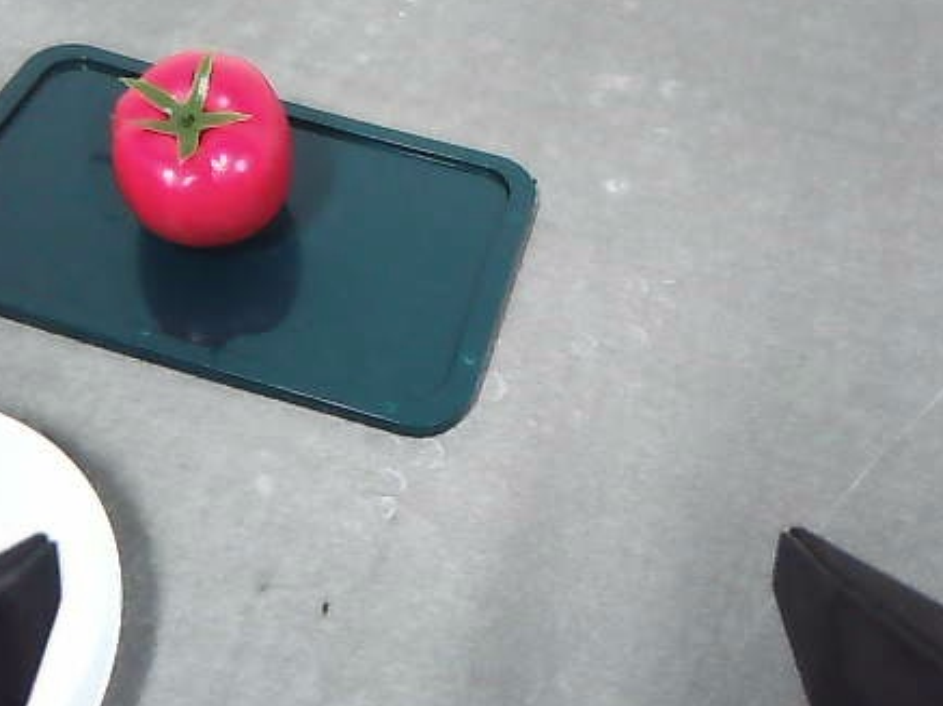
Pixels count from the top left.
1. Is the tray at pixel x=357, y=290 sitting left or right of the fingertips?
left
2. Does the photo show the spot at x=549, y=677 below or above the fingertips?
below
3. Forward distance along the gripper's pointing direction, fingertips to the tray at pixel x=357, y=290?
310 mm
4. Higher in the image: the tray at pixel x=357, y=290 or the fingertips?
the tray at pixel x=357, y=290
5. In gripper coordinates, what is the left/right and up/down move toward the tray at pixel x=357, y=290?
left 27 mm and down 70 mm
